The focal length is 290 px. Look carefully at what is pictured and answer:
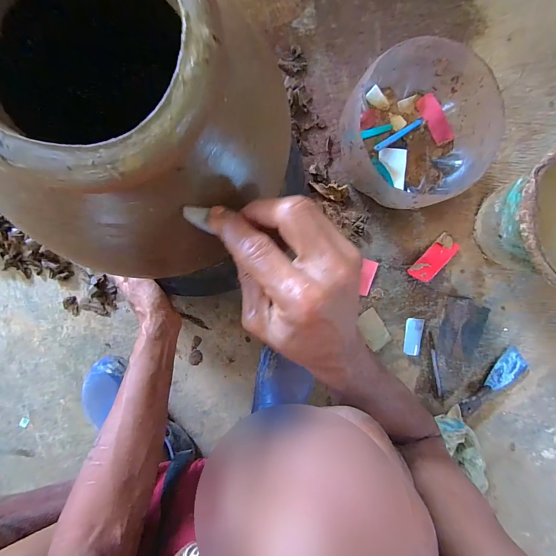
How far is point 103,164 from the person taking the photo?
0.144 m

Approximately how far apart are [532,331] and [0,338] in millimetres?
1060

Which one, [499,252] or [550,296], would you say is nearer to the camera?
[499,252]

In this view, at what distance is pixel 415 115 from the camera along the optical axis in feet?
1.782

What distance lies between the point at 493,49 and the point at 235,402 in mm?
867

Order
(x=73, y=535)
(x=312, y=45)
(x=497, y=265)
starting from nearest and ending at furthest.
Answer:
(x=73, y=535), (x=312, y=45), (x=497, y=265)

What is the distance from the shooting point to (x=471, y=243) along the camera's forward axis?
58.6cm

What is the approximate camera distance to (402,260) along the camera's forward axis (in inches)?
22.94

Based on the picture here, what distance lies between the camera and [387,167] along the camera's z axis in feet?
1.777

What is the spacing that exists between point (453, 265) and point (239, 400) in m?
0.512

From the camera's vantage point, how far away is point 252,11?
50.4 centimetres

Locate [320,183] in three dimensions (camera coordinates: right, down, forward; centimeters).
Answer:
(8.0, -17.8, 54.5)

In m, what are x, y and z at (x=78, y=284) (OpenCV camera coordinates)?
(-0.369, 0.012, 0.532)

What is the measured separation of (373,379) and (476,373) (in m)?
0.493

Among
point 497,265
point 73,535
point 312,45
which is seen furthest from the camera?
point 497,265

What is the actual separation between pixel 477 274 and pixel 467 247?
6.1cm

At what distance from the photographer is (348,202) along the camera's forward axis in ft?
1.840

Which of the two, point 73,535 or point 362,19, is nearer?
point 73,535

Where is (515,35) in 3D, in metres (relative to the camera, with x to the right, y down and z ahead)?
(0.472, -0.483, 0.573)

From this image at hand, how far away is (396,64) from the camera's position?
49.1cm

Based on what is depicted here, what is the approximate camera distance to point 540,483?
64.0cm

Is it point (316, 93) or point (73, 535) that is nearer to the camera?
point (73, 535)

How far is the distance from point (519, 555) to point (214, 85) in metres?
0.381
